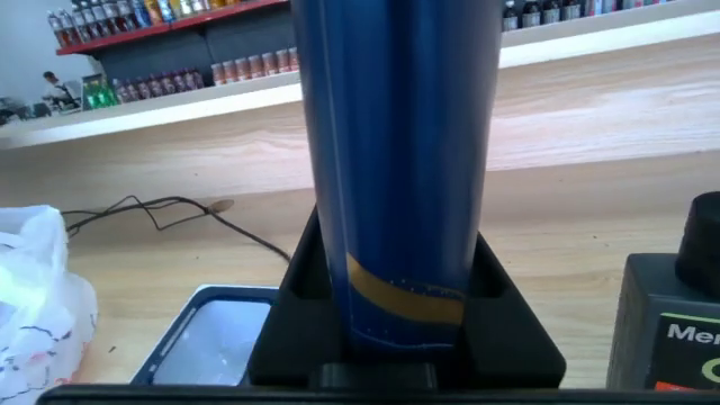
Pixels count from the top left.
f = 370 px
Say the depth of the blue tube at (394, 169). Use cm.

5.2 centimeters

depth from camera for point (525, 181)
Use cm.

45.4 centimeters

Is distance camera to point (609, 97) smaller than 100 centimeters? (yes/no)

yes

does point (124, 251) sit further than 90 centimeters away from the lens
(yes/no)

no

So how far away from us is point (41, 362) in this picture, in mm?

288 millimeters

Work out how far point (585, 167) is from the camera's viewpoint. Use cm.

45.4 centimeters

